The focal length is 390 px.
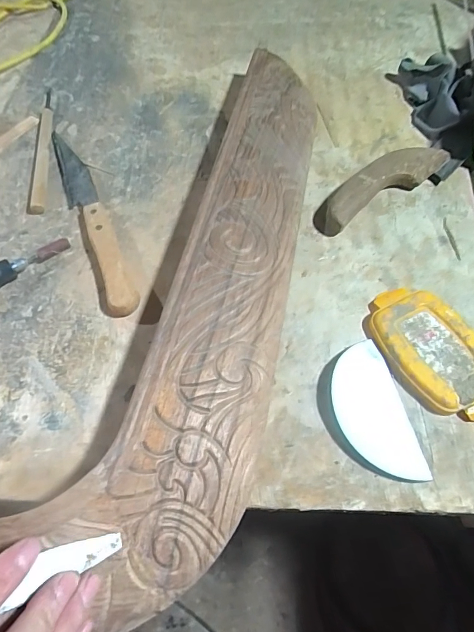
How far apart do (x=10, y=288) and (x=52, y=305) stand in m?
0.05

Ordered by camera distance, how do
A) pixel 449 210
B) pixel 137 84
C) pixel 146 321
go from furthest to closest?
pixel 137 84 → pixel 449 210 → pixel 146 321

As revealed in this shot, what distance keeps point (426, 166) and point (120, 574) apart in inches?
19.06

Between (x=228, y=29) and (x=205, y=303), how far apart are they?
0.56 meters

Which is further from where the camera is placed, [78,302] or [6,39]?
[6,39]

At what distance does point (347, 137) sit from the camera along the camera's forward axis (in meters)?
0.50

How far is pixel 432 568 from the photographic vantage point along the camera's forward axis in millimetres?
940

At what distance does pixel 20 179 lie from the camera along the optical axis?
469 millimetres

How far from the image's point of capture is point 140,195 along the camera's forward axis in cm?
45.1

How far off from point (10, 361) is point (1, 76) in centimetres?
49.9

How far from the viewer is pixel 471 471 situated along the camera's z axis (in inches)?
11.53

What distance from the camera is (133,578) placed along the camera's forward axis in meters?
0.24

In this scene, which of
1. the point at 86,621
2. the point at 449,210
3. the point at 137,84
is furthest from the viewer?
the point at 137,84

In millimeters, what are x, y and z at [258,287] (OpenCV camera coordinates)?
(19, -25, 346)

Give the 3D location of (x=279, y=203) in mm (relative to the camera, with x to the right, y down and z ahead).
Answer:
(44, -117, 399)

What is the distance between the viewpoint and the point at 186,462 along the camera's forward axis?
0.868ft

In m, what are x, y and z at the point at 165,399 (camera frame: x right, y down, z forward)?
(-0.053, 0.061, 0.282)

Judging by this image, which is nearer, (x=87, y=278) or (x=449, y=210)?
(x=87, y=278)

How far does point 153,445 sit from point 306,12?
0.74 m

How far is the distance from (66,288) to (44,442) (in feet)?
0.49

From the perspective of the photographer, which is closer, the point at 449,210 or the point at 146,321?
the point at 146,321

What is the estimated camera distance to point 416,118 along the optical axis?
20.12 inches

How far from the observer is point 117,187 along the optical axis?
1.504 ft
